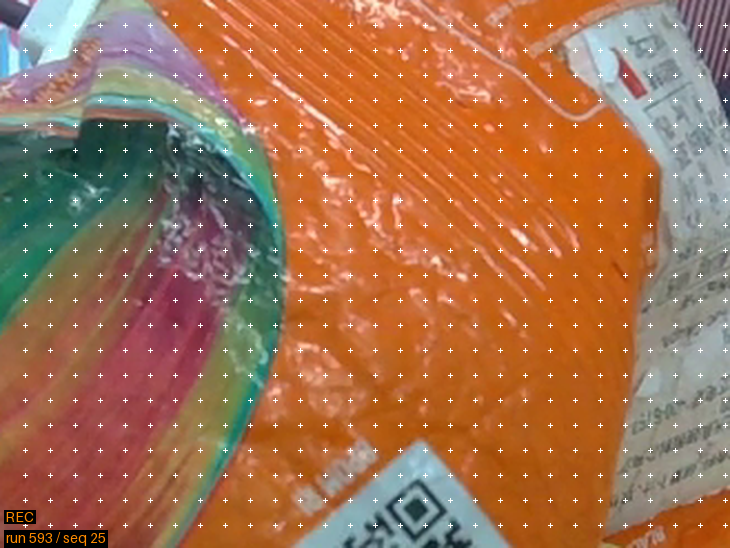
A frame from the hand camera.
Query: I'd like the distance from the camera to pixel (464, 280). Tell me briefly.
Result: Somewhere near 2.3 in.
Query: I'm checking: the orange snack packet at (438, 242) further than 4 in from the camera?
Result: No.
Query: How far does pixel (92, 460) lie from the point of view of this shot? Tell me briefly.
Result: About 2.2 in.
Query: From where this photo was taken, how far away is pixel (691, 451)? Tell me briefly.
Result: Roughly 3.9 in.
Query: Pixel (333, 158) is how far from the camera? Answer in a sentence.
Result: The depth is 2.4 in.
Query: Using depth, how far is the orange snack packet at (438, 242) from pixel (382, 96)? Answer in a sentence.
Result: My estimate is 0.5 in.
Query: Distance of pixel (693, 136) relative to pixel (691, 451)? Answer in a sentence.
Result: It comes to 1.6 in.
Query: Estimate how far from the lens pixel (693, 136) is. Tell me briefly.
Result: About 3.0 in from the camera.
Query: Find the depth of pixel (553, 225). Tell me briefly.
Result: Around 2.4 in.
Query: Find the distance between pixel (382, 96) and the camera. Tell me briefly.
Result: 2.5 in, roughly.
